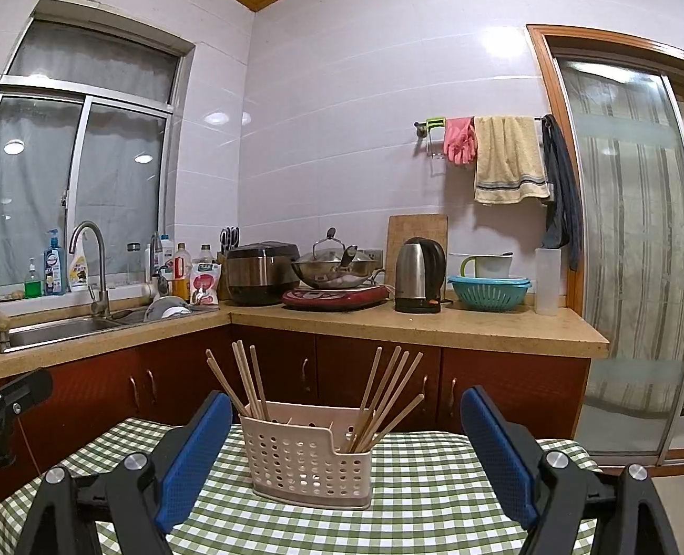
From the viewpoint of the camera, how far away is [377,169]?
1.413 m

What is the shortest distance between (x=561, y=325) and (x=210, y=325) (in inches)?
42.54

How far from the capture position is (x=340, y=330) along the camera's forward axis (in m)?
0.863

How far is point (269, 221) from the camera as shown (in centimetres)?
173.2

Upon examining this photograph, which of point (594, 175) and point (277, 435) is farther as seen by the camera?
point (594, 175)

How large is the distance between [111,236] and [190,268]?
0.524 m

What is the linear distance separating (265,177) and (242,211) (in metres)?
0.258

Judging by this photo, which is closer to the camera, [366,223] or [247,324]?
[247,324]

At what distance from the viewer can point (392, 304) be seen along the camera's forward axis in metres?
1.168

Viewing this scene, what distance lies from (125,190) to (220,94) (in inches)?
32.15

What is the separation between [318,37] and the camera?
5.055 ft

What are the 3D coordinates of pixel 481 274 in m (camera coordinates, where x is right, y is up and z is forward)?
(0.477, 0.016, 1.032)

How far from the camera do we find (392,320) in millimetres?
892

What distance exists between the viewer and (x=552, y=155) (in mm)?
959

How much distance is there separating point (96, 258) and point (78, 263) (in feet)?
0.347

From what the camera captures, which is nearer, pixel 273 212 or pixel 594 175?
pixel 594 175

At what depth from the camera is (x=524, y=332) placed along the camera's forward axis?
0.667 metres

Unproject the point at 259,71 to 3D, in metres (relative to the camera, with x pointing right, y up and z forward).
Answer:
(-0.540, 1.380, 1.768)

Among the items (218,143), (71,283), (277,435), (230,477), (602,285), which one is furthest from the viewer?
(218,143)

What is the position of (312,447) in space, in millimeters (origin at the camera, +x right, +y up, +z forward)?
(-40, -222, 379)

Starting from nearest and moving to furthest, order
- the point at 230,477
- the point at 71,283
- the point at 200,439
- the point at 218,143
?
1. the point at 200,439
2. the point at 230,477
3. the point at 71,283
4. the point at 218,143

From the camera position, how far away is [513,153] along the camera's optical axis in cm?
103.6

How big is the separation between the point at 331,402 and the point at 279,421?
1.584ft
